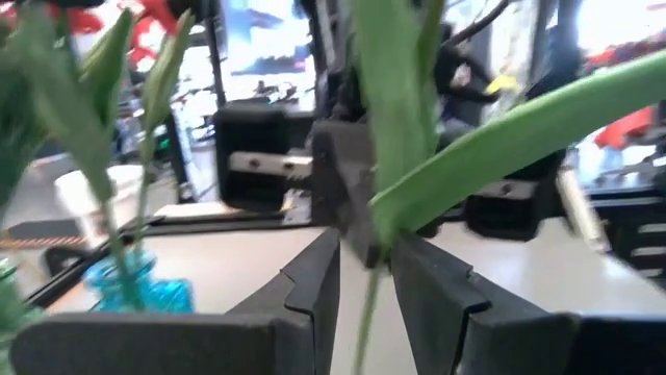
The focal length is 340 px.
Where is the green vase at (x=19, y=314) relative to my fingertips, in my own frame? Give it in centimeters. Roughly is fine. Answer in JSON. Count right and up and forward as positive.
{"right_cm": -26, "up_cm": -12, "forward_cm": 11}
